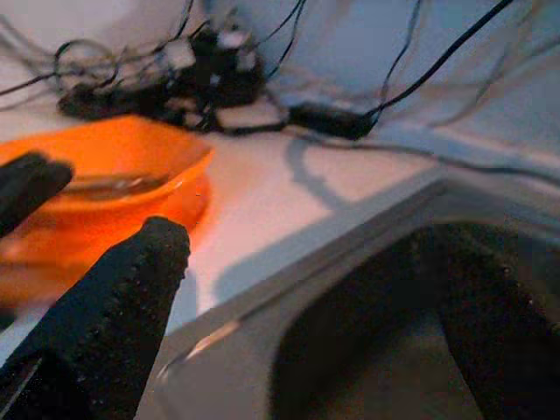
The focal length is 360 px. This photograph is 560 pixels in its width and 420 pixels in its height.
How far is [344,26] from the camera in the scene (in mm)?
523

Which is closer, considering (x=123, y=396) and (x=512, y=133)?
(x=123, y=396)

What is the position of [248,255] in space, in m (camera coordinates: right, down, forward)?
(-0.026, 0.043, 0.302)

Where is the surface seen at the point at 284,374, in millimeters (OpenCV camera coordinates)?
(4, 111, 229)

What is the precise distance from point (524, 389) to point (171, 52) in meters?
0.685

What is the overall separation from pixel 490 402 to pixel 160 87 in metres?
0.545

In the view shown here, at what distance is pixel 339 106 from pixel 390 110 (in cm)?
9.3

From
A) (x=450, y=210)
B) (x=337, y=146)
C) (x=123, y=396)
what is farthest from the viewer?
(x=337, y=146)

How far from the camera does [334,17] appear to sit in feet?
1.743

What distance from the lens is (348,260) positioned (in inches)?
11.88

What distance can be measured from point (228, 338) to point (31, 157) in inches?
6.69

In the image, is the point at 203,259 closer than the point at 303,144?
Yes

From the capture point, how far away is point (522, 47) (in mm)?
369

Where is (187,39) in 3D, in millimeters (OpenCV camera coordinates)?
(-166, -300, 634)

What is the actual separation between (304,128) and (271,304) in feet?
1.223

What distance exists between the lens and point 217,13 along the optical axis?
2.436ft

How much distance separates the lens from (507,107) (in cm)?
40.7

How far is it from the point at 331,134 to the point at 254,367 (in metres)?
0.402

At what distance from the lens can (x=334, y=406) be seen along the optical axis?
340 mm

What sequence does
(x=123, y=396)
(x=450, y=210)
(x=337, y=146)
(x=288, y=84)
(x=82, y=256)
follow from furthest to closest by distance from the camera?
(x=288, y=84)
(x=337, y=146)
(x=450, y=210)
(x=82, y=256)
(x=123, y=396)

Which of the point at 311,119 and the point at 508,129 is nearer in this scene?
the point at 508,129

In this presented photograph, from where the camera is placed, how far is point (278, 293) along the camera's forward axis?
0.863 ft

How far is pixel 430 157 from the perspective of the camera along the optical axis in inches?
18.94
